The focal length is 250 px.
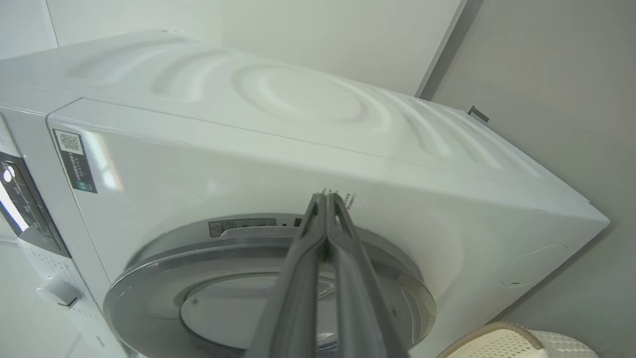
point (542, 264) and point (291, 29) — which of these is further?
point (291, 29)

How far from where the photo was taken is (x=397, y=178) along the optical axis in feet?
0.730

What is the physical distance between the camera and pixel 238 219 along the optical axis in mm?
226

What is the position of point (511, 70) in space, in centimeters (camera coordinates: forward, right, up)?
(52.9, 44.1, 29.2)

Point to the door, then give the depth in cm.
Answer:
(198, 259), 20.4 cm

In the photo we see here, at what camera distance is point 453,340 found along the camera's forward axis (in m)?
0.406

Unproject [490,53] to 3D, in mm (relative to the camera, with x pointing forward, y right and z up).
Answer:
(601, 446, 374)

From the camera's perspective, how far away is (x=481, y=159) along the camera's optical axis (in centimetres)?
32.0

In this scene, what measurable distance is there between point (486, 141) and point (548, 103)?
0.557 feet

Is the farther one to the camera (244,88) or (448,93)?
(448,93)

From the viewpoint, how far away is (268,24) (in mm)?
620

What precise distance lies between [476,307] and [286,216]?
12.47 inches

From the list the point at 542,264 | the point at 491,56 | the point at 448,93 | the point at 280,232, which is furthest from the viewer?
the point at 448,93

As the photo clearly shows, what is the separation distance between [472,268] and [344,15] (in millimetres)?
649

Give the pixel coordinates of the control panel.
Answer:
(20, 199)

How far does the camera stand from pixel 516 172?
316 mm

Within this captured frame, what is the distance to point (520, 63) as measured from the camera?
508 millimetres

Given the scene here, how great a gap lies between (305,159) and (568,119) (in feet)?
1.619

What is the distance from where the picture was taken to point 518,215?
0.244 m
